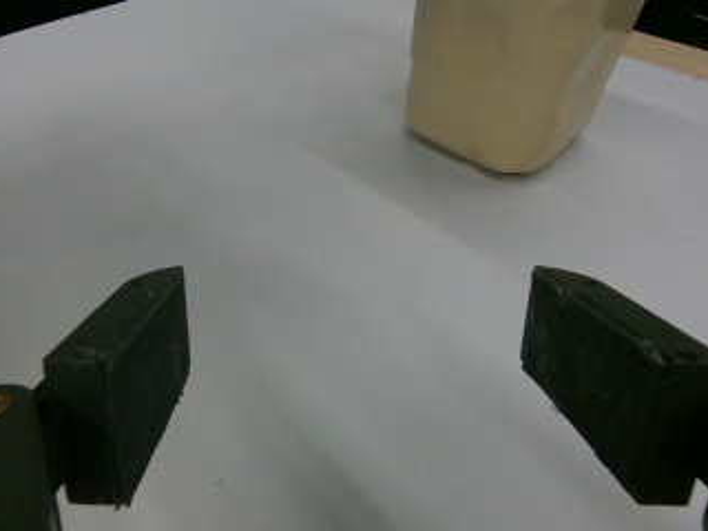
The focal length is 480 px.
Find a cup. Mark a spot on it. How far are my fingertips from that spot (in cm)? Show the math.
Where the fingertips would meet: pixel (353, 293), depth ≈ 11.2 cm
Cup: pixel (509, 76), depth ≈ 20.3 cm
Forward = object depth − fingertip depth = 20.3 − 11.2 = 9.1 cm
Right of the fingertips ≈ 7.4 cm
Down from the fingertips ≈ -8.6 cm
Distance = √(forward² + right² + down²) = √(9.1² + 7.4² + (-8.6)²) = 14.5 cm
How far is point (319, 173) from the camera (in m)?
0.252
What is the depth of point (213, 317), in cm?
19.1
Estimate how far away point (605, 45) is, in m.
0.206
